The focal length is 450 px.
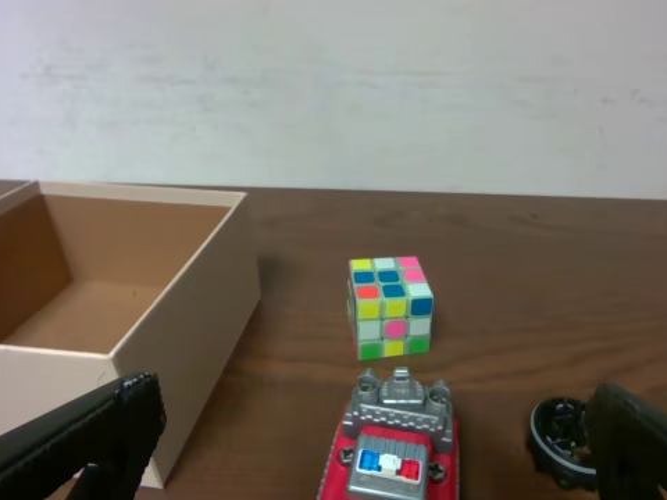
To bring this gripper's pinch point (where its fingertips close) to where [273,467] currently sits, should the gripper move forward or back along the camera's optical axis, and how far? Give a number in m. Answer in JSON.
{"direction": "forward", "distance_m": 0.177}

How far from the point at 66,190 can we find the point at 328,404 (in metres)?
0.280

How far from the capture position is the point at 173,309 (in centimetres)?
24.9

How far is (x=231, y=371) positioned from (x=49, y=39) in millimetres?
484

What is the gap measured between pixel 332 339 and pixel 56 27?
0.502 meters

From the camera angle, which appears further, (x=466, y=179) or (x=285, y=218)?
(x=466, y=179)

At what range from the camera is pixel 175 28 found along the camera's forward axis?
1.762 feet

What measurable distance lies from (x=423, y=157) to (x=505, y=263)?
0.198 meters

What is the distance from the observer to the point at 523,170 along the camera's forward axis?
0.583 m

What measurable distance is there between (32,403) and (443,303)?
11.84 inches

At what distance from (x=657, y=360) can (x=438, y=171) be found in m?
0.346

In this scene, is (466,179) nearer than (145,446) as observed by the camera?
No

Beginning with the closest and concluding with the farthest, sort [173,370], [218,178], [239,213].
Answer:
[173,370] < [239,213] < [218,178]

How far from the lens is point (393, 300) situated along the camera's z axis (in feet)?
1.035

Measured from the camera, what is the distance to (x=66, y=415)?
8.0 centimetres

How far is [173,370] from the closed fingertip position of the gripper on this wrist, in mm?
187

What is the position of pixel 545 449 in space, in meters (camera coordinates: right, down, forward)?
(0.121, 0.114, 0.247)

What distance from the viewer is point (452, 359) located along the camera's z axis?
0.342m

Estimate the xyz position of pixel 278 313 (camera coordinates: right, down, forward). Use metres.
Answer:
(-0.047, 0.055, 0.396)

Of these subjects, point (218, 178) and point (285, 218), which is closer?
point (285, 218)

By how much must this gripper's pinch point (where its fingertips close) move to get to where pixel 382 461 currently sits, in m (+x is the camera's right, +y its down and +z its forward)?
(0.014, 0.059, 0.102)

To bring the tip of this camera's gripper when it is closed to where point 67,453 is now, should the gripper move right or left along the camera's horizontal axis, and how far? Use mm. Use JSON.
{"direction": "left", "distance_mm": 49}

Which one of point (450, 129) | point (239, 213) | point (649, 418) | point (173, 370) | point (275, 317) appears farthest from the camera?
point (450, 129)

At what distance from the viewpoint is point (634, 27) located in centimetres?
48.3

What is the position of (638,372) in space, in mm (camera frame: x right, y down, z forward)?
(230, 93, 321)

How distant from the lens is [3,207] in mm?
359

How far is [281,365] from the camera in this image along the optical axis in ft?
1.122
